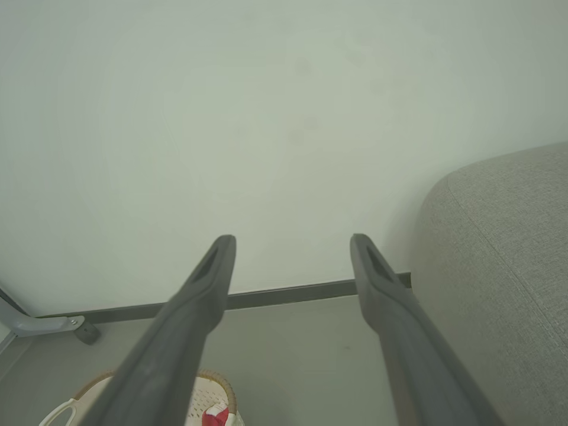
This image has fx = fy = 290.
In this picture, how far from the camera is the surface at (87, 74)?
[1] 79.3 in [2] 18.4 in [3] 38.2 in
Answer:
2
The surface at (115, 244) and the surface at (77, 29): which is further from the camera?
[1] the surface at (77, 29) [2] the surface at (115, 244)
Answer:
2
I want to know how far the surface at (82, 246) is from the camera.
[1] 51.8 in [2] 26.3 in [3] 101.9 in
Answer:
2
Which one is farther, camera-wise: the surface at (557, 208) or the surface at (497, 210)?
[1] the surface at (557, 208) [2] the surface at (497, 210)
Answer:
2
